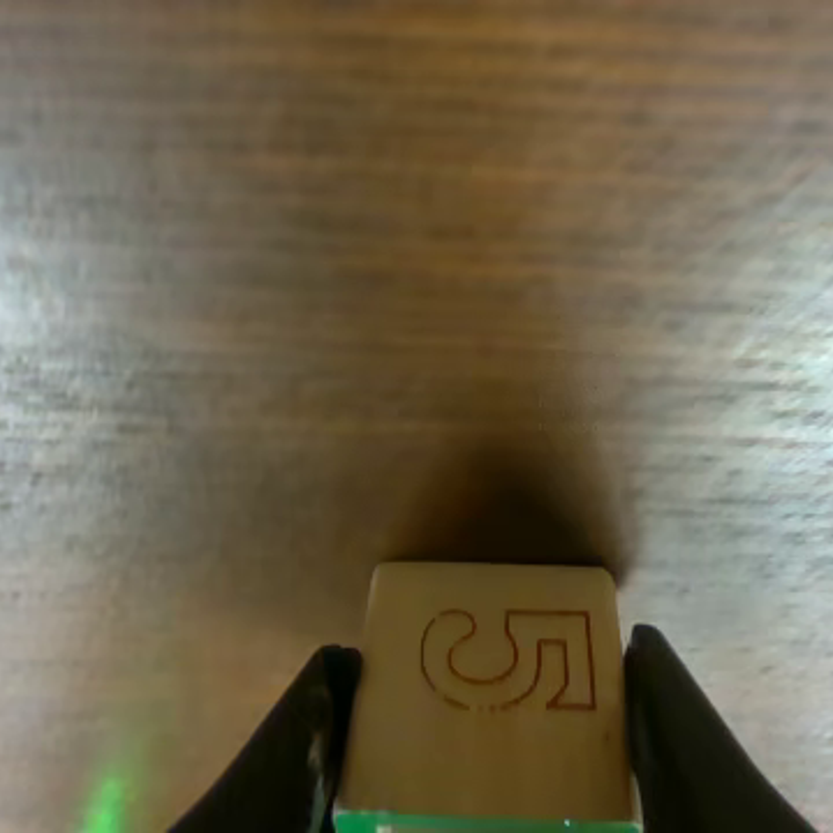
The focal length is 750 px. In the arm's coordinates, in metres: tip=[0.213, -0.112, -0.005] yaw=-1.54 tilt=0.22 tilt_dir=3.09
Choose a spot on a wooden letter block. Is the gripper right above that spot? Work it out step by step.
Wooden letter block: at (489, 720)
Spot straight below the gripper: (466, 627)
Gap right in the picture ≈ 0.003 m
Gap up in the picture ≈ 0.017 m, after correcting for the viewing angle (in raw pixels, the point is below the landing spot)
Picture right, in the arm's axes = (cos(yaw), sin(yaw)) = (cos(-1.54), sin(-1.54)) = (0.031, -1.000)
Picture up, in the arm's axes = (-sin(yaw), cos(yaw)) = (1.000, 0.031)
Move = gap right × picture right + gap up × picture up = 0.003 × (0.031, -1.000) + 0.017 × (1.000, 0.031) = (0.017, -0.002) m
Target = tip + move = (0.213, -0.112) + (0.017, -0.002) = (0.230, -0.114) m
Length of the move = √(0.017² + (-0.002)²) = 0.017 m
Lined up (within 0.02 m)? 0.017 < 0.02, so yes
